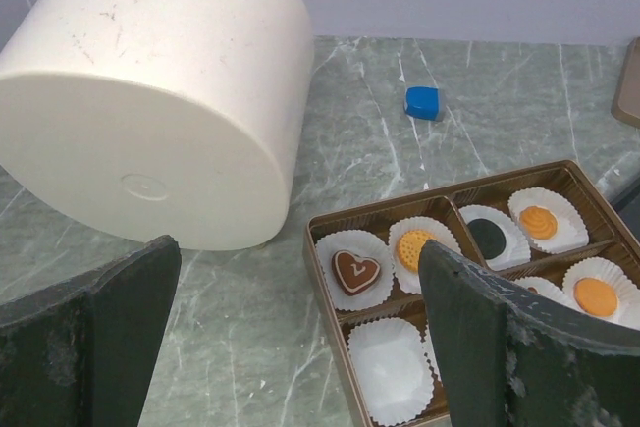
Q1. If this photo were rotated a quarter turn clockwise, which part would the ridged orange round @ (537, 218) end up in, bottom or top?
A1. bottom

Q2. To find the small blue cube @ (424, 97) in a copy of this photo rotated 180 degrees, should you look on the right or left?
A2. left

